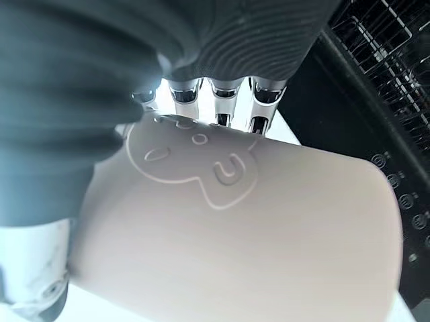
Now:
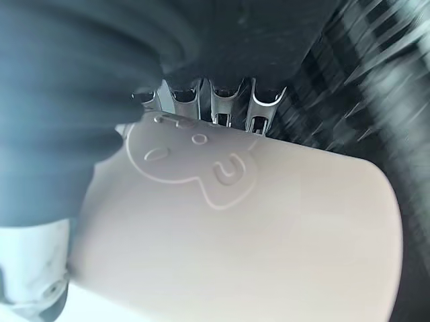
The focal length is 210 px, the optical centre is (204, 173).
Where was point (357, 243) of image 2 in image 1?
out of view
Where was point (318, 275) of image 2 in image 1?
out of view
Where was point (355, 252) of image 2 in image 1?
out of view
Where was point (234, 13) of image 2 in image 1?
on the gripper
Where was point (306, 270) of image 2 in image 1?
out of view
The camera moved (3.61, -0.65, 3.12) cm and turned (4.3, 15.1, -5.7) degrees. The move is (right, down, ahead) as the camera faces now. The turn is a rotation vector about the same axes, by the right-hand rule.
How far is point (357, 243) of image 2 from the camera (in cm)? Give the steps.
Match in image 1: out of view, so can't triangulate
Estimated depth ≈ 6.6 cm
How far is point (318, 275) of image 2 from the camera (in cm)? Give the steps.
Match in image 1: out of view, so can't triangulate
Estimated depth ≈ 6.3 cm
